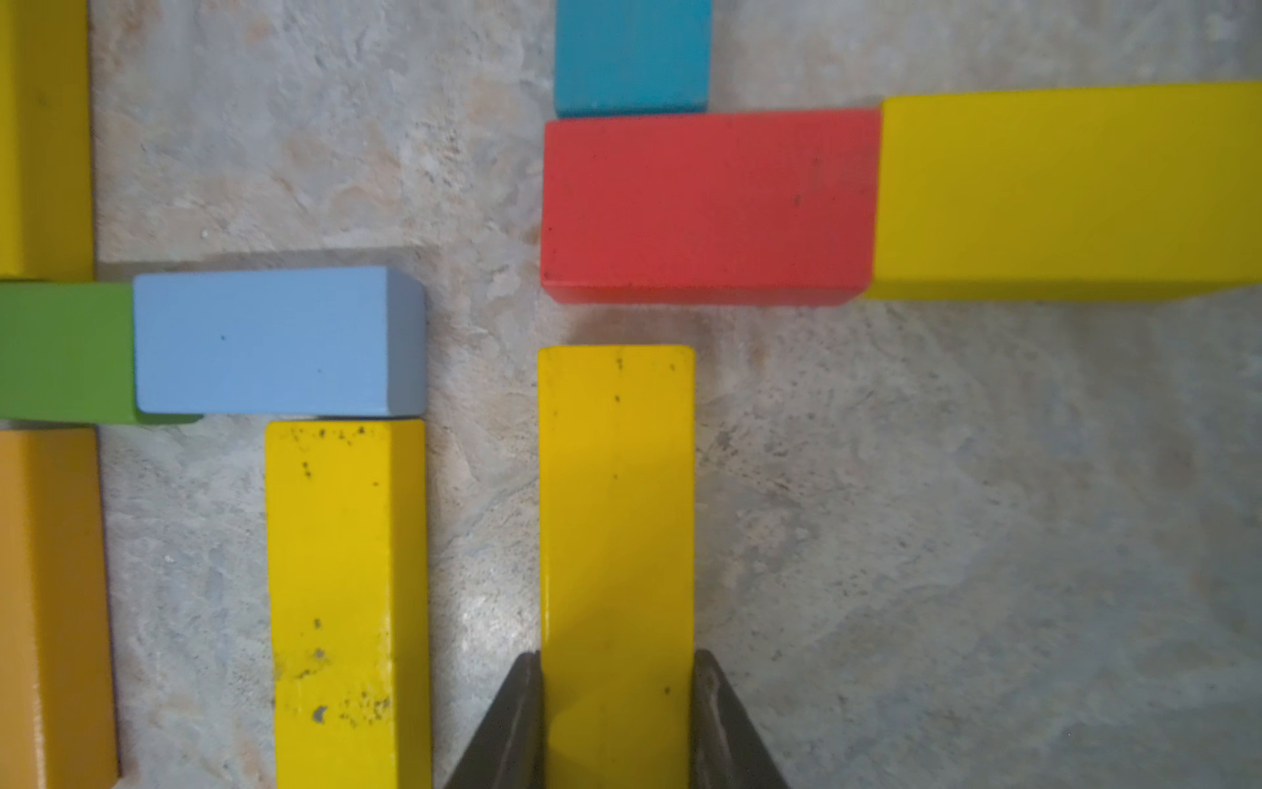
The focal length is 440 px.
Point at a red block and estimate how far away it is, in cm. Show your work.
Location: (699, 209)
Endpoints: (543, 203), (875, 207)
Apparent size = √((875 − 543)² + (207 − 203)²) = 332 px
Actual size ≈ 6.1 cm
Distance from the camera = focal length × actual size / apparent size = 440 × 6.1 / 332 = 8.1 cm
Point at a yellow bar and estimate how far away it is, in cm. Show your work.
Location: (585, 434)
Endpoints: (541, 567), (693, 567)
Apparent size = 693 − 541 = 152 px
Actual size ≈ 2.8 cm
Distance from the camera = focal length × actual size / apparent size = 440 × 2.8 / 152 = 8.1 cm
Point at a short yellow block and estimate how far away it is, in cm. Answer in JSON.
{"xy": [1088, 192], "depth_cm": 7.5}
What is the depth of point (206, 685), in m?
0.116
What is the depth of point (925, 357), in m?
0.091
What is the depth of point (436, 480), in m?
0.106
